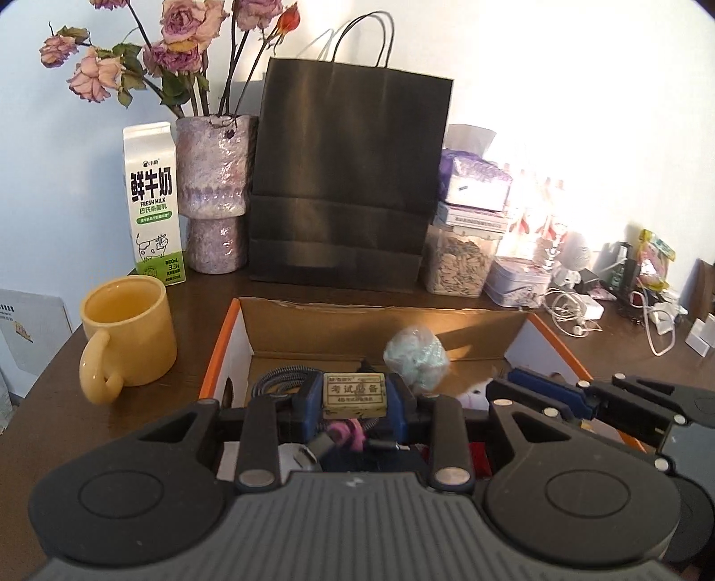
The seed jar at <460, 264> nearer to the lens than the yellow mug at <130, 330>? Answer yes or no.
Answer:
No
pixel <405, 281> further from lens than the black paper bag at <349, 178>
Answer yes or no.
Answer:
Yes
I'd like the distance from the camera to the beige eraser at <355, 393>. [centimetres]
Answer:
12.9
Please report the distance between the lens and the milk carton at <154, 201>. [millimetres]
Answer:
371
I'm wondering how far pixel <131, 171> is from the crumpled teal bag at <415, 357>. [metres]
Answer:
0.403
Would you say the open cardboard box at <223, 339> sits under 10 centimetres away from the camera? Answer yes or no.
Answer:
No
